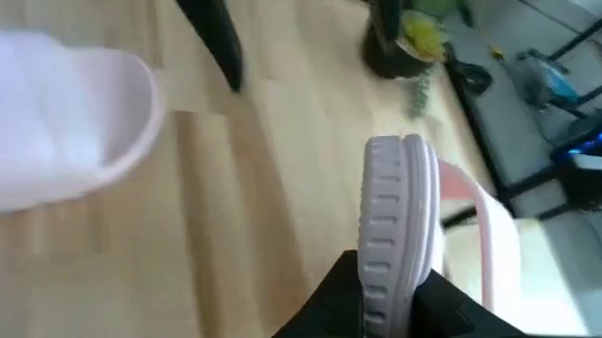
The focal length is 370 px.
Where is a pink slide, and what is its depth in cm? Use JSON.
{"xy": [71, 106], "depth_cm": 21.2}
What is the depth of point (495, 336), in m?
0.061
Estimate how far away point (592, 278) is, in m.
2.458
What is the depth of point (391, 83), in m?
0.484
